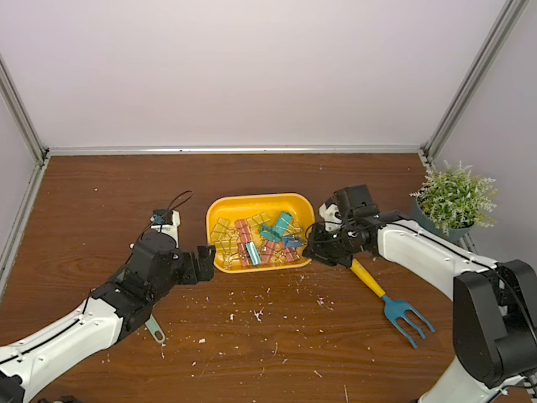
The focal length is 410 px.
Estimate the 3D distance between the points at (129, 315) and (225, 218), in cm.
39.6
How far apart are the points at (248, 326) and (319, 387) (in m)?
0.182
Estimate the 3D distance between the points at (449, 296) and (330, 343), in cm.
39.5
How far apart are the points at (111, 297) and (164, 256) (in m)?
0.100
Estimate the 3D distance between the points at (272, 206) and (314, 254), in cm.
18.2
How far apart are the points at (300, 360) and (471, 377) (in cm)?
39.7
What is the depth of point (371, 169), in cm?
121.0
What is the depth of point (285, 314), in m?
0.911
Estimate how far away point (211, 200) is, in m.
0.904
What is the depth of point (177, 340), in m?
0.877
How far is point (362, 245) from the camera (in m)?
0.698
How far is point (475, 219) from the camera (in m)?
0.897
